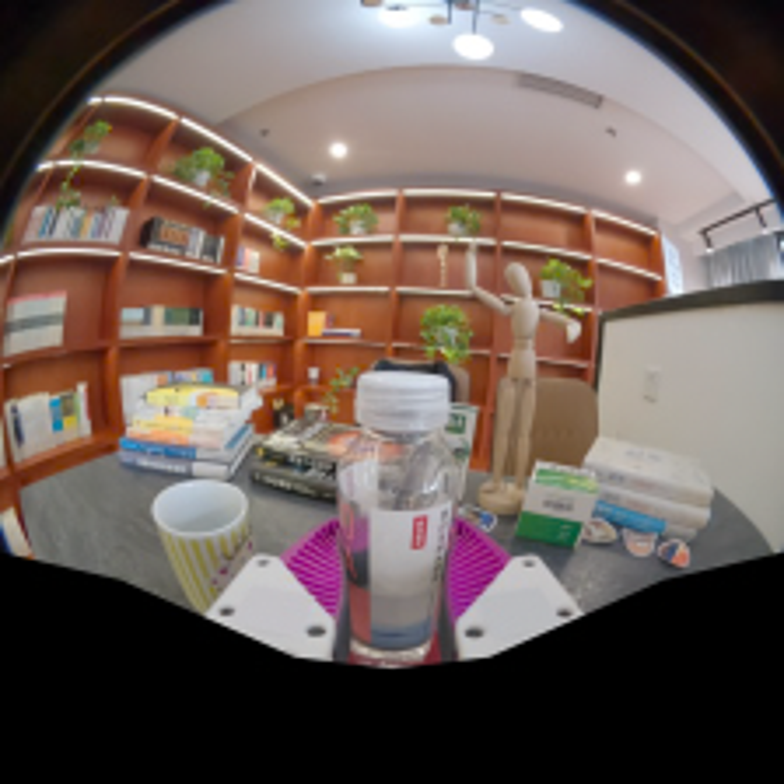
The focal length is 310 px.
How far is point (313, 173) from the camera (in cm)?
209.2
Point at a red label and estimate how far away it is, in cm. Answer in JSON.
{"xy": [421, 523], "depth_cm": 9.7}
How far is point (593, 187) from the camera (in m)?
1.594
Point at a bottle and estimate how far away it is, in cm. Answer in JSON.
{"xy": [397, 484], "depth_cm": 9.7}
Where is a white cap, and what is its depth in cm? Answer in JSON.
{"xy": [393, 400], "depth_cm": 9.9}
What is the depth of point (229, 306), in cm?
166.5
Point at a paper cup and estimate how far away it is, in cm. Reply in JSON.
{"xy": [201, 523], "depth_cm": 20.1}
